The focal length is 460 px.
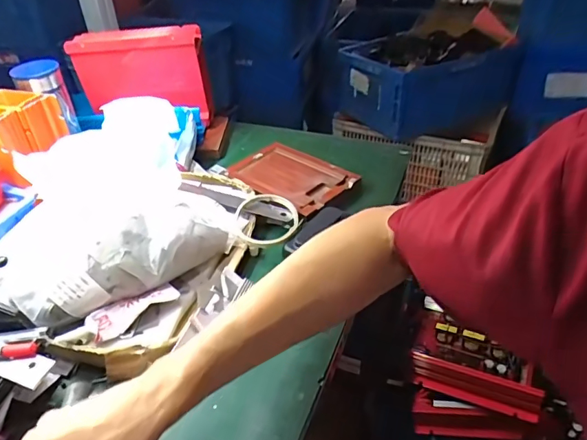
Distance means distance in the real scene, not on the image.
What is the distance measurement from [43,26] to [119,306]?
135.7cm

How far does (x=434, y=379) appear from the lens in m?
0.79

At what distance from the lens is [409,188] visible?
181.3 centimetres

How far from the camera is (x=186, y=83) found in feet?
2.46

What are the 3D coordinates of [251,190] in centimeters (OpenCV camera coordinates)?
(-5.8, -4.1, 63.0)

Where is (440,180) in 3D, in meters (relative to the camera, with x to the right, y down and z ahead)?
(0.554, -0.150, 1.788)

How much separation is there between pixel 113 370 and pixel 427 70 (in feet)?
4.21

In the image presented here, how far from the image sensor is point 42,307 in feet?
1.42

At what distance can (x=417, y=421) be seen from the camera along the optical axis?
81.2 cm

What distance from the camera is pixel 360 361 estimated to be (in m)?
1.15

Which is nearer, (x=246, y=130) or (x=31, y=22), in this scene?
(x=246, y=130)

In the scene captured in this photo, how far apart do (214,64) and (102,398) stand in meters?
1.49

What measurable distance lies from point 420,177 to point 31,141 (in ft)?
4.78

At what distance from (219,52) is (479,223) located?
1.46 metres

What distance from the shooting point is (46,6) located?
1381mm

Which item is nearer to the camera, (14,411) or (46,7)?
(14,411)

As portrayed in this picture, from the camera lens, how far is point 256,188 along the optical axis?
0.66 metres

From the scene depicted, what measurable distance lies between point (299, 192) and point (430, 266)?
34.1 centimetres

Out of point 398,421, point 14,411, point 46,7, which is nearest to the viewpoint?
point 14,411

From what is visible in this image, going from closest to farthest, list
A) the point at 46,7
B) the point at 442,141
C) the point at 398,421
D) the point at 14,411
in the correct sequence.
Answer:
1. the point at 14,411
2. the point at 398,421
3. the point at 46,7
4. the point at 442,141

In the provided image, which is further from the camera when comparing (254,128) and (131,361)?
(254,128)

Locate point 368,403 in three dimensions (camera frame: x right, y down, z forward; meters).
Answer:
(0.132, 0.325, 0.825)

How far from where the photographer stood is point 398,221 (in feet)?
1.22
